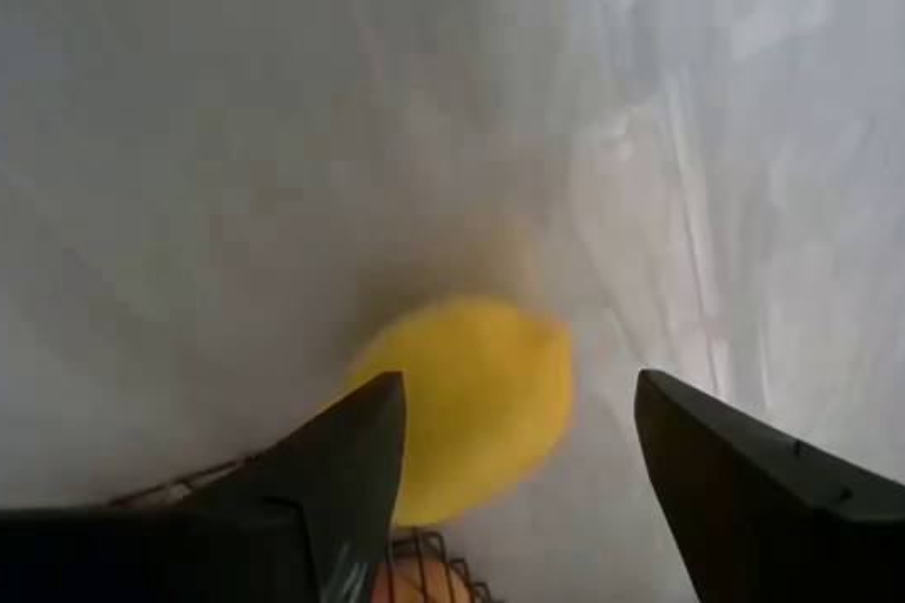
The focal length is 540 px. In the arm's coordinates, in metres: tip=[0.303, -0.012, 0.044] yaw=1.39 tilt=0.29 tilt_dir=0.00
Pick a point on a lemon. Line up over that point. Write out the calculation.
Lemon: at (468, 404)
Going straight down, the gripper lands at: (502, 305)
Offset right in the image ≈ -0.009 m
Offset up in the image ≈ -0.015 m
Image right, in the arm's axes = (cos(yaw), sin(yaw)) = (cos(1.39), sin(1.39)) = (0.180, 0.984)
Image up, in the arm's axes = (-sin(yaw), cos(yaw)) = (-0.984, 0.180)
Move = offset right × image right + offset up × image up = -0.009 × (0.180, 0.984) + (-0.015) × (-0.984, 0.180) = (0.013, -0.012) m
Target = tip + move = (0.303, -0.012) + (0.013, -0.012) = (0.316, -0.024) m
Distance to move = √(0.013² + (-0.012)²) = 0.018 m
Already lined up (within 0.02 m)? 0.018 < 0.02, so yes
